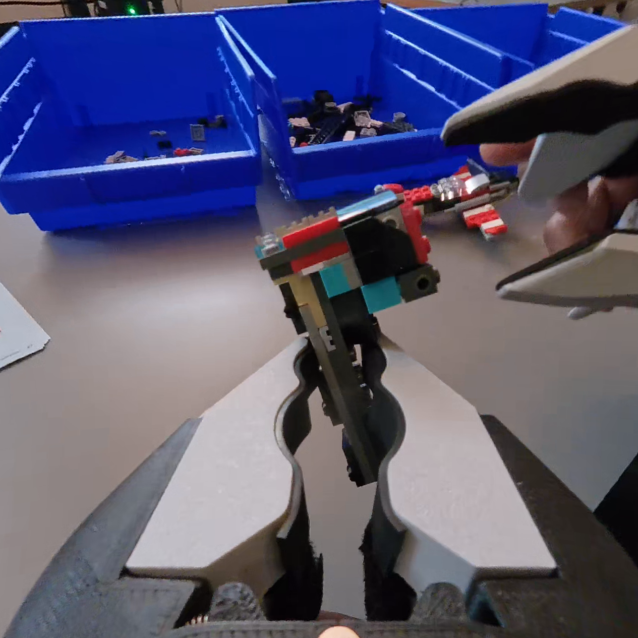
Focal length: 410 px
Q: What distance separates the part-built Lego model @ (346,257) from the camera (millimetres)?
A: Around 113 mm
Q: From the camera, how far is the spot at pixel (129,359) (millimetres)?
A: Around 266 mm
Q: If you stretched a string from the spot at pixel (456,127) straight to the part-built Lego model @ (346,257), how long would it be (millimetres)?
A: Around 50 mm
